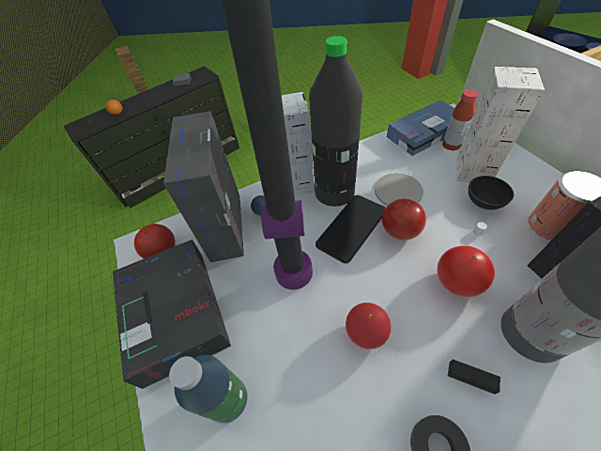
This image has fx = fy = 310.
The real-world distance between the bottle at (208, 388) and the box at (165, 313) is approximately 19 centimeters.
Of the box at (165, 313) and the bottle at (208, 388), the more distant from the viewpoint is the box.
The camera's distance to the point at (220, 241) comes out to 56 centimeters.
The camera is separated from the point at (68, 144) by 234 centimeters.
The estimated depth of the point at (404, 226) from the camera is 55 centimeters.
